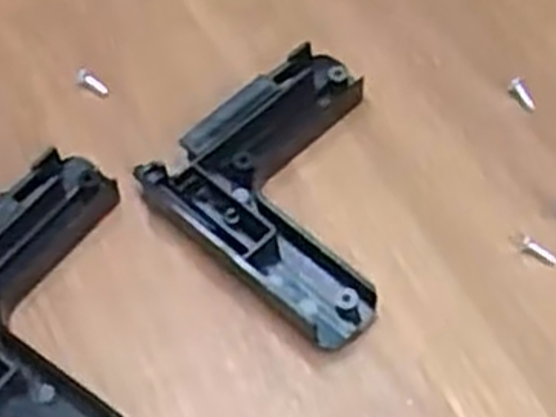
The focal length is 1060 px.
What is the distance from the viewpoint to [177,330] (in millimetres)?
287

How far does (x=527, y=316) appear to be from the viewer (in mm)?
282

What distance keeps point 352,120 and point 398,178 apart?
0.025m

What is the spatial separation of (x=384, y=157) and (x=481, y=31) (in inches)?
2.47

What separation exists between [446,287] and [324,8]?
4.38 inches

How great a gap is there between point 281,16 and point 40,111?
85 mm

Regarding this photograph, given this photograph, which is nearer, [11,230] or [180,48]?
[11,230]

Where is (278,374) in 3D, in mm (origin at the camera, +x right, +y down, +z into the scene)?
(0, 43, 276)

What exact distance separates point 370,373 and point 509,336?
0.126ft

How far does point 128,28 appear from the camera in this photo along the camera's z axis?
0.353m

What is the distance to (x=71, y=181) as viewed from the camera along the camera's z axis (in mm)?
305

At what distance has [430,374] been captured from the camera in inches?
10.78

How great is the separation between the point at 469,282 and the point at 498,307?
11 mm

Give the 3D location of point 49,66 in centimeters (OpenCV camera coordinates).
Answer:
(-7.4, -4.6, 34.3)

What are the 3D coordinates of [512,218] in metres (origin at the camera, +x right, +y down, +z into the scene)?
(0.066, 0.003, 0.298)

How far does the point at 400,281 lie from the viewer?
289 mm

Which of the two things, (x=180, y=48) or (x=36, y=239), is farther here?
(x=180, y=48)

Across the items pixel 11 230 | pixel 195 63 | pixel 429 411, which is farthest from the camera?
pixel 195 63

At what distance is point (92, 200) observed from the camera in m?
0.304

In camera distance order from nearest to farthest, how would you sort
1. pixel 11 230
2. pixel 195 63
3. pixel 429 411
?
1. pixel 429 411
2. pixel 11 230
3. pixel 195 63

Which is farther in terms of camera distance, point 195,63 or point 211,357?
point 195,63

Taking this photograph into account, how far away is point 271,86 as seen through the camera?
12.39 inches

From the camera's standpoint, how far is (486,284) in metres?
0.288
